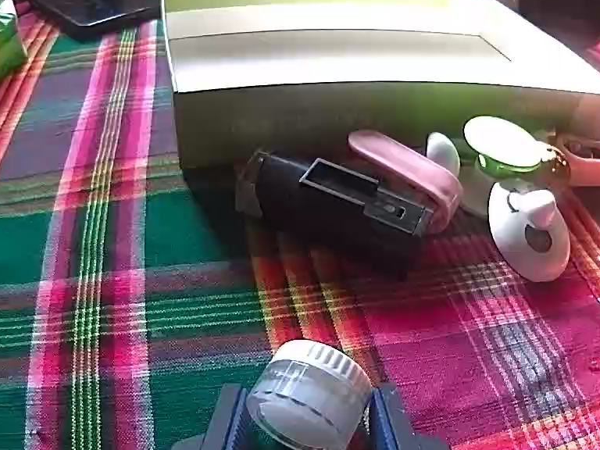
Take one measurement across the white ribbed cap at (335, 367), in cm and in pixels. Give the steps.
True span: about 2.3 cm
Edges: (282, 345), (369, 381)
Apparent span = sqrt((369 - 282)^2 + (381 - 345)^2) = 94 px
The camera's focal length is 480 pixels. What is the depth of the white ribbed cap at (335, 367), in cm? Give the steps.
Depth = focal length * true span / apparent span = 480 * 2.3 / 94 = 11.7 cm
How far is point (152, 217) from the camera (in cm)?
17.2
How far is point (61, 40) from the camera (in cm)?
27.9
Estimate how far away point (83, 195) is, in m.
0.18
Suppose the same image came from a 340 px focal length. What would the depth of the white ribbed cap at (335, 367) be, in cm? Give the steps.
Depth = focal length * true span / apparent span = 340 * 2.3 / 94 = 8.3 cm
